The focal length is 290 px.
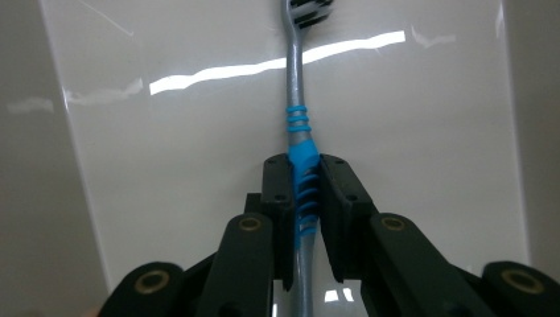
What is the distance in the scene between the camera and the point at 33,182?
3.81 inches

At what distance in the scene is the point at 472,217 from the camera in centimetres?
11.6

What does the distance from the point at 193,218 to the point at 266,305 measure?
2.95 inches

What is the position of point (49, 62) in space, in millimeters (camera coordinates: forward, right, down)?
(108, -88, -37)

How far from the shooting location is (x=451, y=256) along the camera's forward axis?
0.388 feet

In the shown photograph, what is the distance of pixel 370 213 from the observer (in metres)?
0.073

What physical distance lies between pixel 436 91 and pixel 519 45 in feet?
0.104

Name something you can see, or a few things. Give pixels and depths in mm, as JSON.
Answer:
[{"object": "toothbrush", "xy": [296, 112], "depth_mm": 106}]

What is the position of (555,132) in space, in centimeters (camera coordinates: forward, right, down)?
(9.8, 9.4, -0.9)

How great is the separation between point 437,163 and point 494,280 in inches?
2.62

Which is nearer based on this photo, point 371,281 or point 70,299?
point 371,281

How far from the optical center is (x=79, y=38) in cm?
10.9

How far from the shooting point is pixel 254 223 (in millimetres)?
71

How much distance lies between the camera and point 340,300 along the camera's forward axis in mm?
103

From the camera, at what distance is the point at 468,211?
116 mm

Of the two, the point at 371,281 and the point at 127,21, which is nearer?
the point at 371,281
